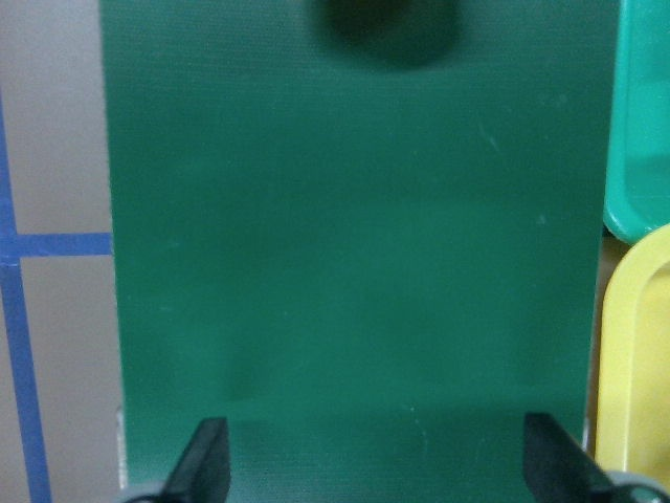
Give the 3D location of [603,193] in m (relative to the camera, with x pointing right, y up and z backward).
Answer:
(0.082, 0.018, -0.149)

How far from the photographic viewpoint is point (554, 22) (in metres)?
0.141

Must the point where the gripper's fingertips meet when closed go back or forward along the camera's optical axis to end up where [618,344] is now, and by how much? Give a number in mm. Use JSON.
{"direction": "forward", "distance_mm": 42}

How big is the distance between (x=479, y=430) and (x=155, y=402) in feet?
0.341

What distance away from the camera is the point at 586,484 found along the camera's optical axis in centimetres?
10.9

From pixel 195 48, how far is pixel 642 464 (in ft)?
0.897

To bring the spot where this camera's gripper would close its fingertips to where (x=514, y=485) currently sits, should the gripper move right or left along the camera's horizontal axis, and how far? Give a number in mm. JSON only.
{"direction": "right", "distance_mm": 47}

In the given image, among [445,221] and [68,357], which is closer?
[445,221]

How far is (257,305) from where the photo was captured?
0.149 m

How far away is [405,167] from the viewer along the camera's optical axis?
5.72 inches

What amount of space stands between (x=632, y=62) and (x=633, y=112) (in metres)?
0.022

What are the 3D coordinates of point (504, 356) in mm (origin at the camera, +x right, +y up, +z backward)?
(53, -34, -155)

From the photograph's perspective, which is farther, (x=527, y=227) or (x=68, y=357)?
(x=68, y=357)

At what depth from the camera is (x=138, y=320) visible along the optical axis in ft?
0.484

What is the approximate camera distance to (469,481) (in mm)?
161

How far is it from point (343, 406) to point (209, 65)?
0.362 feet

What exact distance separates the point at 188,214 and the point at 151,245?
0.015 m

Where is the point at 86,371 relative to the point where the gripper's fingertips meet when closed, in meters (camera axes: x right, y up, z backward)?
(-0.128, 0.002, -0.065)

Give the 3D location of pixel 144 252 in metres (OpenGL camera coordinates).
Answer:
(-0.057, 0.000, -0.145)

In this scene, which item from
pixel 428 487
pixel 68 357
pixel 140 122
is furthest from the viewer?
pixel 68 357

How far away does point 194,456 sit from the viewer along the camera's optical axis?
123 mm

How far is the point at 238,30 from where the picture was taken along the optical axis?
13.8cm

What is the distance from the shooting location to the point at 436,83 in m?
0.142

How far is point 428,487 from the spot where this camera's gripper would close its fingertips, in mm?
27

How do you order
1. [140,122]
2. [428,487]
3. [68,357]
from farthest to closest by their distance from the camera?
1. [68,357]
2. [428,487]
3. [140,122]

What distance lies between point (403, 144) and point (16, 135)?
17.2cm

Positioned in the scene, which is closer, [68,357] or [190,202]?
[190,202]
